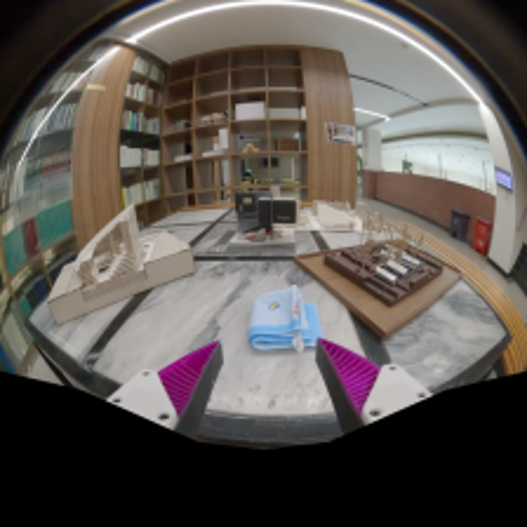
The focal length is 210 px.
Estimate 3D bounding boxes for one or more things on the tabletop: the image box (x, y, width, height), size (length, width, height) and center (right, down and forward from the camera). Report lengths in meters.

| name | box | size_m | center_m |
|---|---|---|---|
| folded blue towel | [249, 285, 73, 66] | [0.139, 0.118, 0.065] | [0.044, 0.111, 0.387] |

